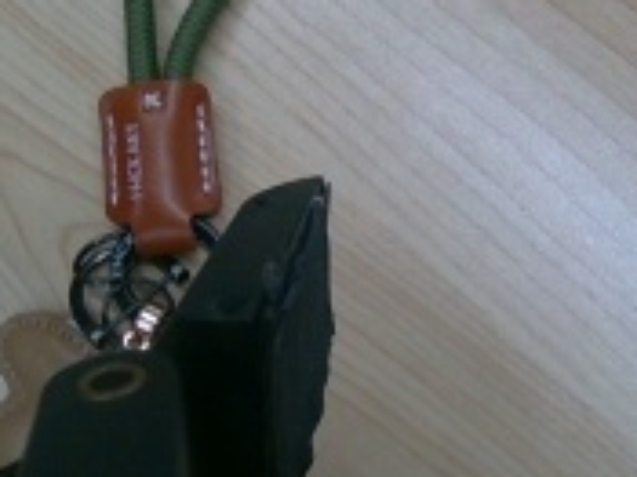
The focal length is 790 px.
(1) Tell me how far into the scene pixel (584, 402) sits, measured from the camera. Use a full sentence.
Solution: Pixel (584, 402) sits 7.1 inches from the camera.
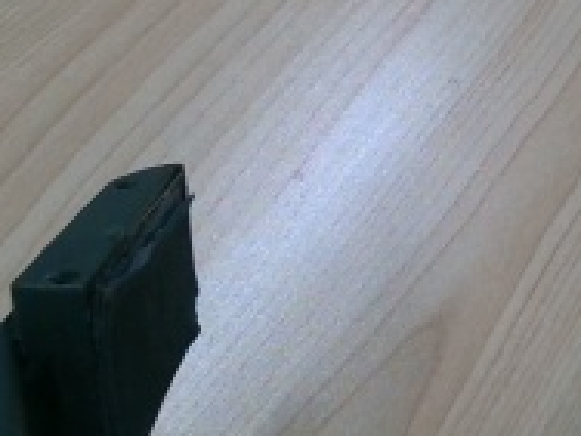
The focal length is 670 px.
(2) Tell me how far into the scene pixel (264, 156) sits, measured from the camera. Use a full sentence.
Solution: Pixel (264, 156) sits 7.4 inches from the camera.
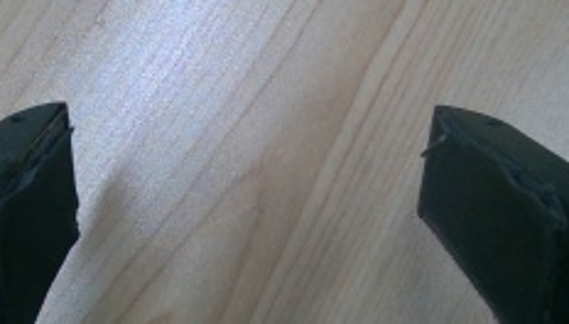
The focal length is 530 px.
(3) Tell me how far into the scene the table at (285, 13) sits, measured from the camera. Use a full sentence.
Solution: The table at (285, 13) sits 5.4 inches from the camera.
